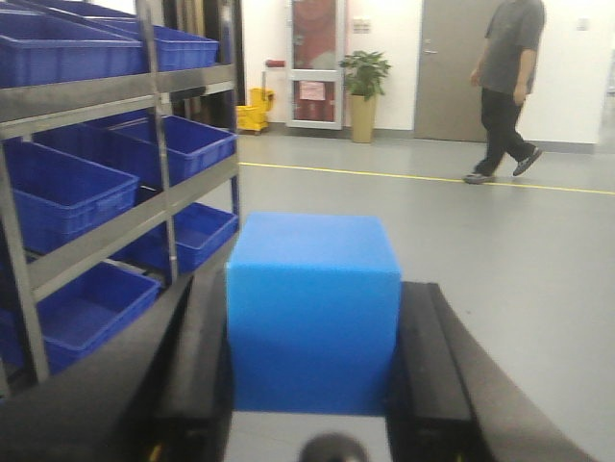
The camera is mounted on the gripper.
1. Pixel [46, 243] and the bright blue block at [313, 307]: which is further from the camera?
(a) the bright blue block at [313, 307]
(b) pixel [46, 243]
(b)
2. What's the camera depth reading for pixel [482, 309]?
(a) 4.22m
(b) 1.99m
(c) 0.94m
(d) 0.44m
(b)
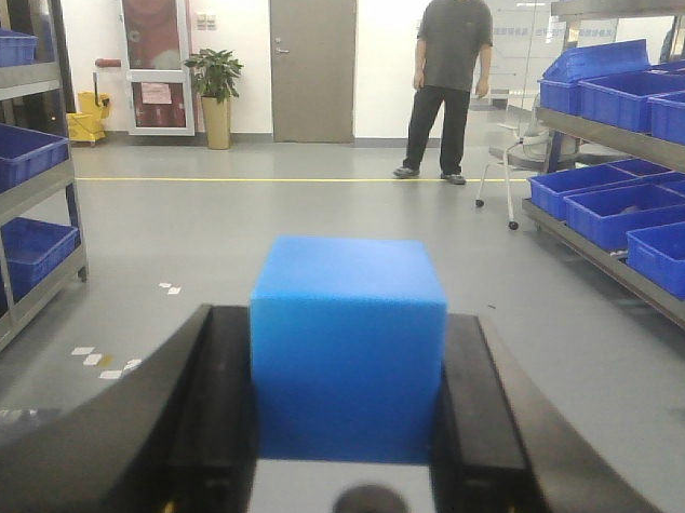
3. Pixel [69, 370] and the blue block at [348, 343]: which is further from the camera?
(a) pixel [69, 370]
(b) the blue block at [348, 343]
(a)
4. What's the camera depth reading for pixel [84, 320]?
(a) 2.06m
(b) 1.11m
(a)
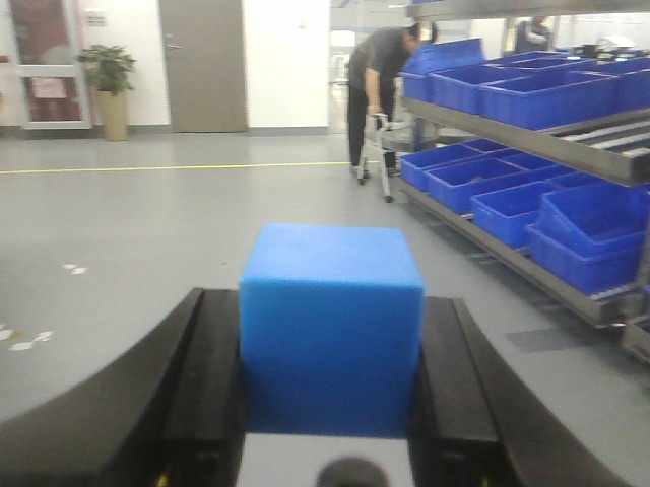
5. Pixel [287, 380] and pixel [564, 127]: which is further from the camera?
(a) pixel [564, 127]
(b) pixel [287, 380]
(a)
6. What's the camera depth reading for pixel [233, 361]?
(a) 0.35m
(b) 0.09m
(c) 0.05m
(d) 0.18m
(b)
